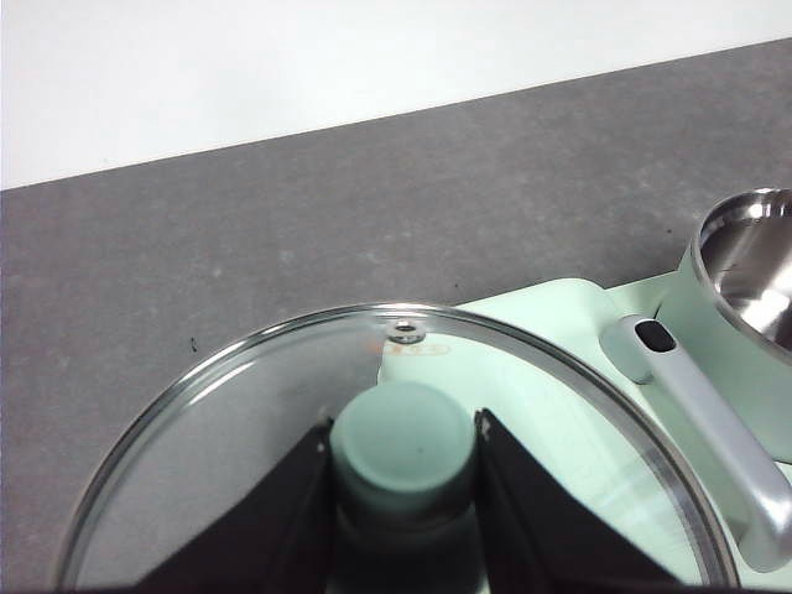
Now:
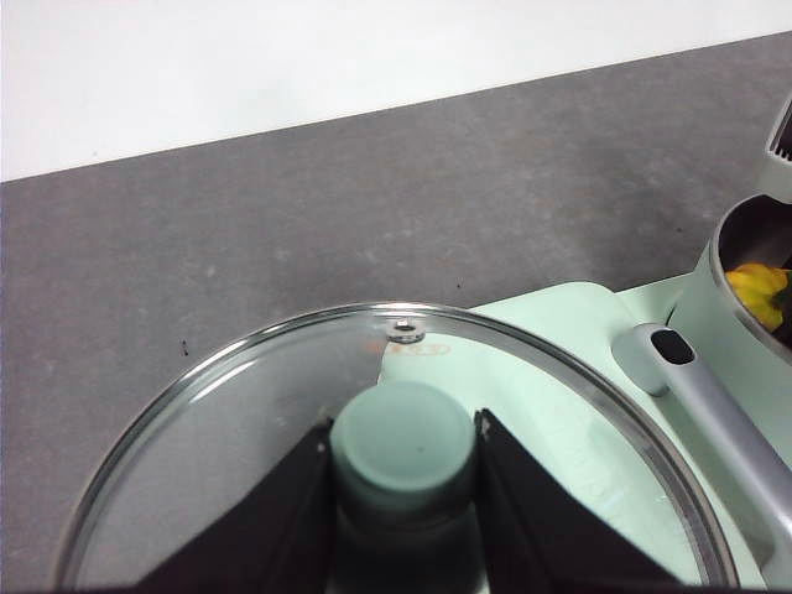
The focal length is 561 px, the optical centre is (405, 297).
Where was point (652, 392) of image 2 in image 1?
[638, 381]
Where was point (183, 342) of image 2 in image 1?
[192, 339]
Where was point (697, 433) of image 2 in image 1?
[679, 417]
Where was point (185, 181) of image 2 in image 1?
[192, 186]
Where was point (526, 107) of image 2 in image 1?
[522, 114]
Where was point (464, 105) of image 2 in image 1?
[462, 113]
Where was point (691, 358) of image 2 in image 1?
[672, 346]
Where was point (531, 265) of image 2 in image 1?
[526, 265]
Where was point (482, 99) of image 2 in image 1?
[479, 107]
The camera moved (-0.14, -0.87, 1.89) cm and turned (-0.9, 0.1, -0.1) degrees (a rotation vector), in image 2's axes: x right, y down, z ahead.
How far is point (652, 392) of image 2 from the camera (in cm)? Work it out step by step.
Same point in image 1: (638, 381)
Lens distortion: small
Corrected for the turn = (638, 381) rotated by (0.9, -0.1, 0.1) degrees = (636, 372)
Disparity in y = 372 − 392 = -20 px
Pixels from centre = 372 − 297 = 75 px
Depth = (focal length × move down − pixels from centre × move ahead) ÷ disparity = (561 × (-0.87) − 75 × 1.89) ÷ (-20) = (-488.07 − 141.75) ÷ (-20) = -629.82 ÷ (-20) = 31.5 cm
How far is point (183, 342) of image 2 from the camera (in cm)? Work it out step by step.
Same point in image 1: (192, 339)
Lens distortion: small
Corrected for the turn = (192, 339) rotated by (0.9, -0.1, 0.1) degrees = (191, 330)
Disparity in y = 330 − 342 = -12 px
Pixels from centre = 330 − 297 = 33 px
Depth = (focal length × move down − pixels from centre × move ahead) ÷ disparity = (561 × (-0.87) − 33 × 1.89) ÷ (-12) = (-488.07 − 62.37) ÷ (-12) = -550.44 ÷ (-12) = 45.9 cm
